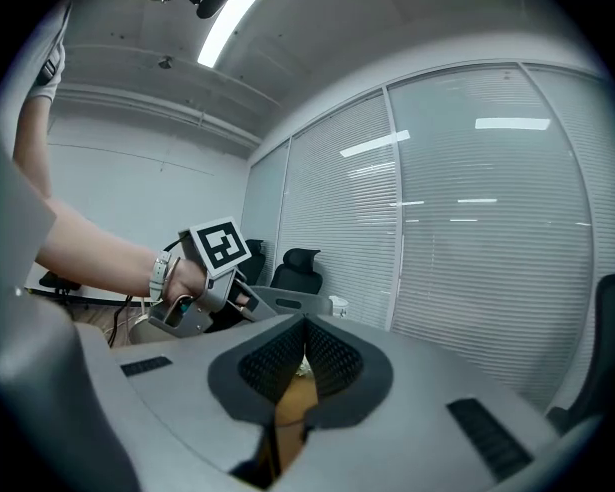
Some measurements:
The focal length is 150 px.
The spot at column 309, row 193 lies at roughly 1.202m from the camera.
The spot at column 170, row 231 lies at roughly 1.643m from the camera.
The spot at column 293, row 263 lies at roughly 1.061m from the camera.
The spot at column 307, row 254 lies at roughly 0.971m from the camera.
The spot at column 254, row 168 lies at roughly 2.085m from the camera.
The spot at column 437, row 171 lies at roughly 0.565m from the camera.
